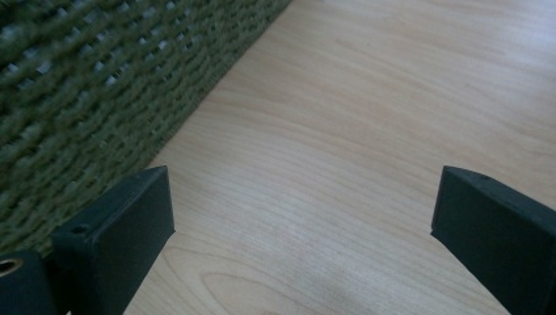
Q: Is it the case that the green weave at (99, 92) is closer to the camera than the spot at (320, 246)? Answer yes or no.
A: Yes.
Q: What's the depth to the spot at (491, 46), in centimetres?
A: 26.3 centimetres.
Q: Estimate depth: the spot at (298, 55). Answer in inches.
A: 9.9 inches.
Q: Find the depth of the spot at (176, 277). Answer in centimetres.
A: 15.8 centimetres.
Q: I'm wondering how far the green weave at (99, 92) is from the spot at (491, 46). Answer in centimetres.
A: 31.9 centimetres.
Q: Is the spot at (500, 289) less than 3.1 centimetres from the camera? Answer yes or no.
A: No.
